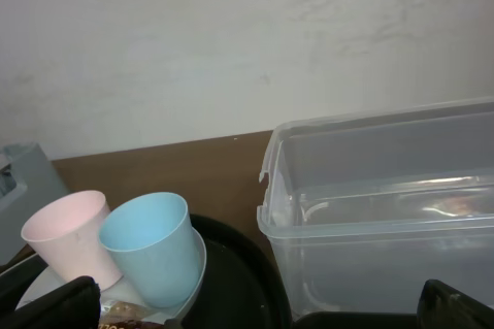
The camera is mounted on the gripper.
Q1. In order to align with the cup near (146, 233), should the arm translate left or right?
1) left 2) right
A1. 1

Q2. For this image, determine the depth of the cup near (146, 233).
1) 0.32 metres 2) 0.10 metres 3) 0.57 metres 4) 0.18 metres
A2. 1

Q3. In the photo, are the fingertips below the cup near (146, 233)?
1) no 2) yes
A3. 2

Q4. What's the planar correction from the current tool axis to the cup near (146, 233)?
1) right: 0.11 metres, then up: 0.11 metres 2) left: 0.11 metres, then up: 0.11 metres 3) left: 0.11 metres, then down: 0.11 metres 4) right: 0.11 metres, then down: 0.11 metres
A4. 3

